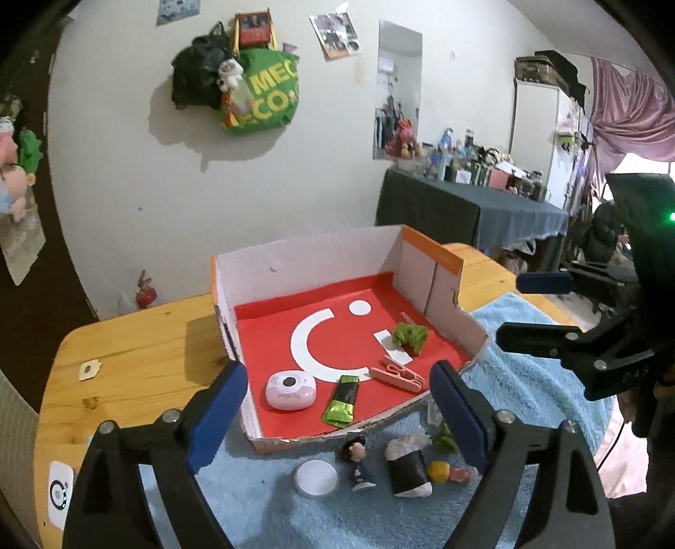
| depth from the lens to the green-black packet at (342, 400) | 9.4 inches |
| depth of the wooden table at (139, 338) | 12.5 inches |
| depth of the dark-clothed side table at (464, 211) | 35.2 inches |
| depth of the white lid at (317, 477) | 7.2 inches |
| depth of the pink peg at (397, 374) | 10.7 inches |
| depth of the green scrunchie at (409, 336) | 12.0 inches |
